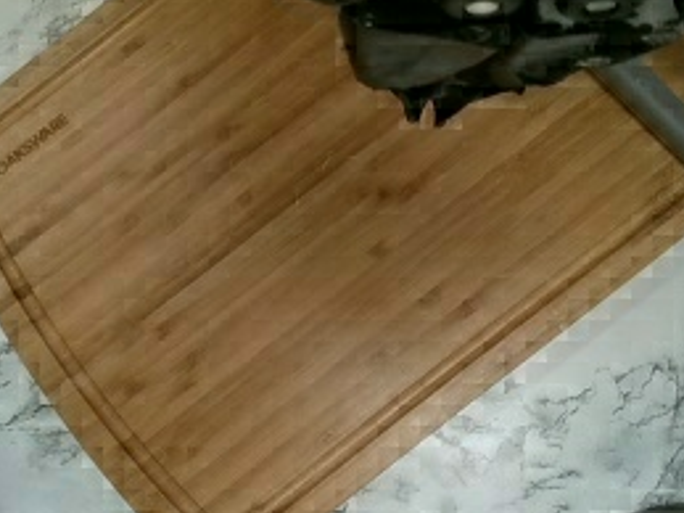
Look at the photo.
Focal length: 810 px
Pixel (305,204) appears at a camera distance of 17 inches.
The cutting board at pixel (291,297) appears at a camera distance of 17 inches.
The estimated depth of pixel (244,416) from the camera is 17 inches.
